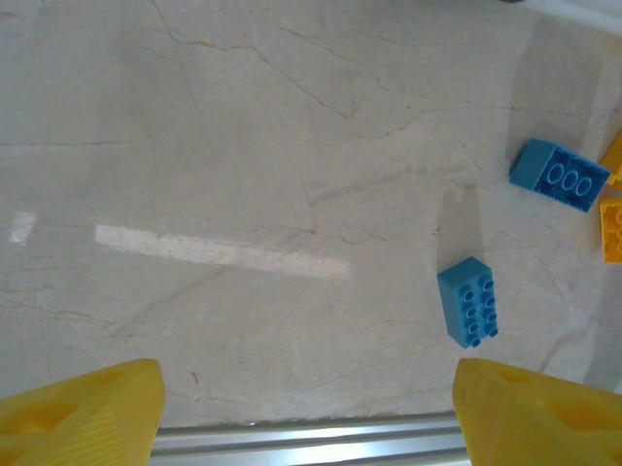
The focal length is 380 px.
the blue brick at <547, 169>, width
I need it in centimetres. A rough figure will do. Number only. 3
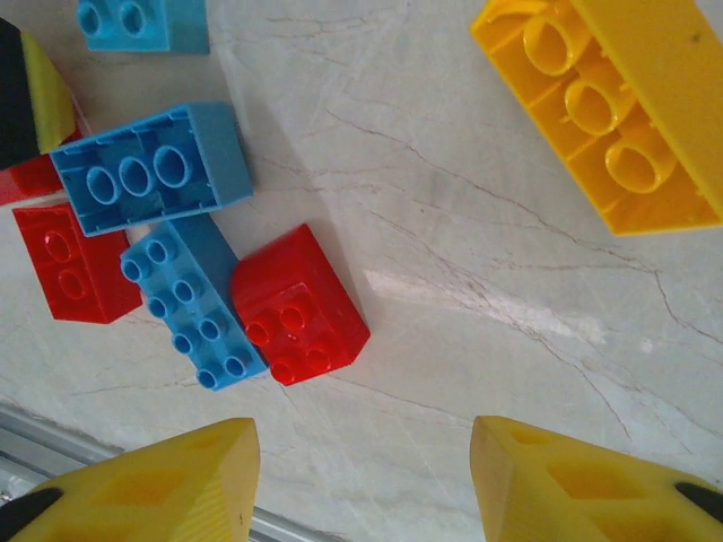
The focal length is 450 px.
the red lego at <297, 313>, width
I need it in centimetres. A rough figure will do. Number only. 4
